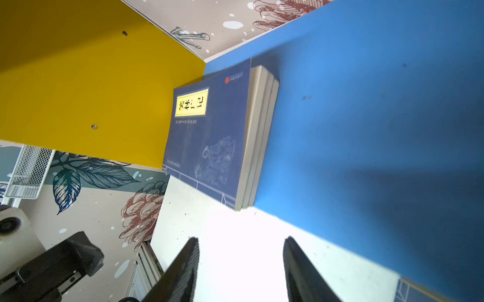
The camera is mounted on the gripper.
To reach the book, what x, y, z offset in centimetres should be added to the fingertip position? Axes are the camera's: x right, y down, z forward.
[-1.9, -8.9, 9.3]
I'm trying to figure out where the yellow label is compared to the tips of the gripper fingers. Can you give me x, y, z in centimetres? The axes follow the camera: x right, y down, z forward.
[-7.2, -11.1, 15.0]
